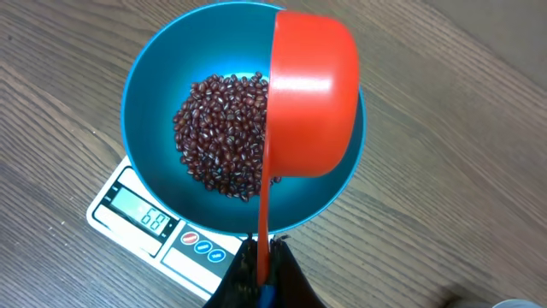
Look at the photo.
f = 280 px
Query: With respect to the gripper, is the white scale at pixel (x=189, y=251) located on the left or on the right?
Result: Left
Query: How far forward until the jaws are level with the bright orange plastic scoop? Round it.
Result: 2 centimeters
Query: what's the side-to-side gap from the fingers to the blue bowl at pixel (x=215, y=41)
Round it.
Result: Left: 5 centimeters
Query: quick check: the bright orange plastic scoop left or right of the tool tip
Result: Right
